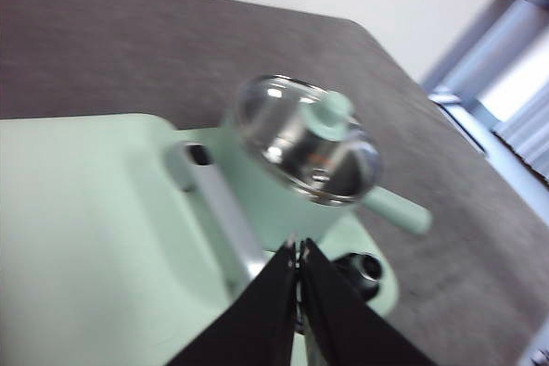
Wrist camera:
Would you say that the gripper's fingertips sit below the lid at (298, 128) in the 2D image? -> Yes
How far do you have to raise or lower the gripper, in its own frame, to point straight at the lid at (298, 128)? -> 4.1 cm down
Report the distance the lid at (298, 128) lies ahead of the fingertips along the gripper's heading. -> About 25.7 cm
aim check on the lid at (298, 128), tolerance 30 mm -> No
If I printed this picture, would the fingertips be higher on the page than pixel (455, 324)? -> Yes
